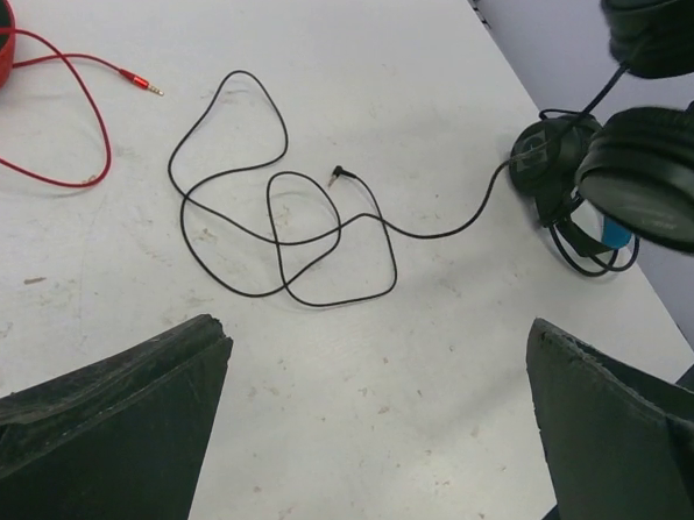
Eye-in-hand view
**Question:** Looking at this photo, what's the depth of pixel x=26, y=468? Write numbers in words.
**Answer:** seventy-two millimetres

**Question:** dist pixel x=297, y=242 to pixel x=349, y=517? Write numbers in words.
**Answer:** two hundred thirty-three millimetres

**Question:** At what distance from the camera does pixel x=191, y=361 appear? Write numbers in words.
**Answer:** one hundred twenty-six millimetres

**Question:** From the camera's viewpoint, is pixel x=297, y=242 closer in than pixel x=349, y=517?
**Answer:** nope

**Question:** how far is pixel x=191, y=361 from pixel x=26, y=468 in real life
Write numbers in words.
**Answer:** fifty-four millimetres

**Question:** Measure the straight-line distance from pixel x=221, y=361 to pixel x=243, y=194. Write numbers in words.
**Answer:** three hundred thirty-four millimetres

